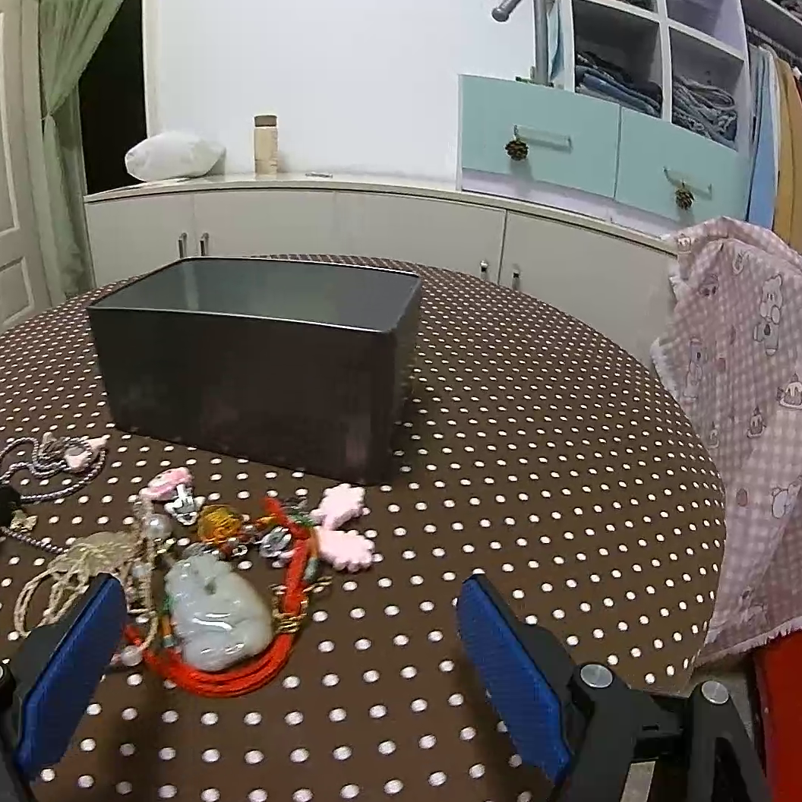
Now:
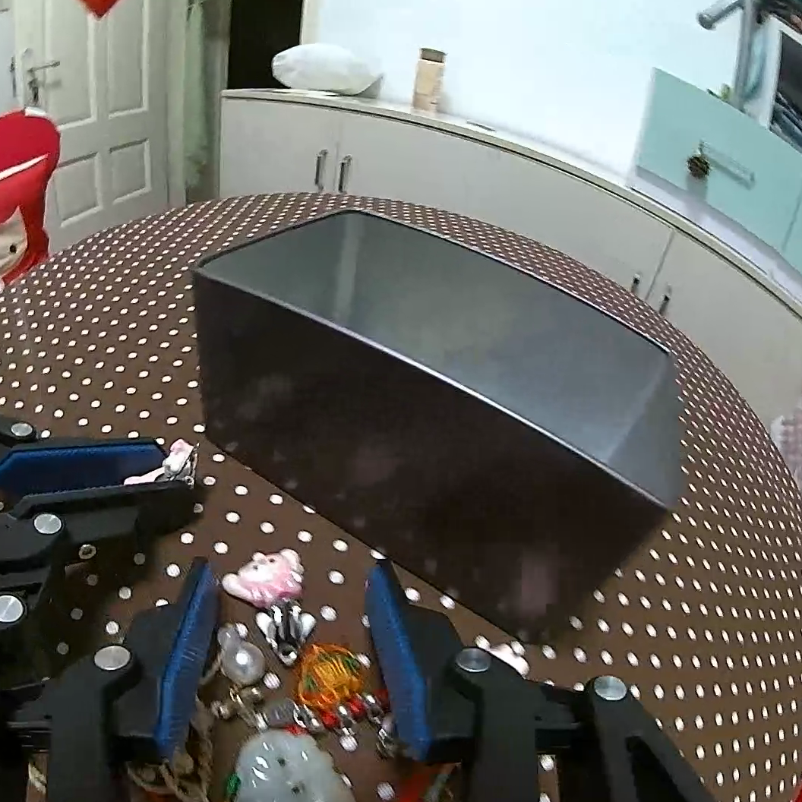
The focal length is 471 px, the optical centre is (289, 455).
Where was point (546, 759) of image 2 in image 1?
[407, 552]
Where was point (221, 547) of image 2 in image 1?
[136, 479]
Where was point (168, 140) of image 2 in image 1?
[42, 254]
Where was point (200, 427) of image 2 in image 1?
[111, 424]
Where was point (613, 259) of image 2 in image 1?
[458, 256]
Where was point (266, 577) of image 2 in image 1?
[166, 480]
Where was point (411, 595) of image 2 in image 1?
[270, 475]
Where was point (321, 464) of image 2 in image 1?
[188, 407]
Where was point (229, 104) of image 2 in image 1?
[92, 209]
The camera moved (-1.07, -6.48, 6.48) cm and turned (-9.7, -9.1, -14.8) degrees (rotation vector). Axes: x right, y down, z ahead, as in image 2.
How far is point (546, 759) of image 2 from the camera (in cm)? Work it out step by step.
In image 1: (407, 552)
Lens distortion: too large to triangulate
Estimated depth ≈ 9.7 cm
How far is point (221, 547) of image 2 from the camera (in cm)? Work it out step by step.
In image 1: (136, 479)
Lens distortion: small
Corrected for the turn = (136, 479) rotated by (9.7, 9.1, 14.8) degrees = (222, 371)
Disparity in y = 371 - 547 = -176 px
Pixels from centre = 371 - 455 = -84 px
Depth = (focal length × move down - pixels from centre × move ahead) / disparity = (471 × (-6.48) - (-84) × 6.48) / (-176) = (-3052.08 - (-544.32)) / (-176) = -2507.76 / (-176) = 14.2 cm
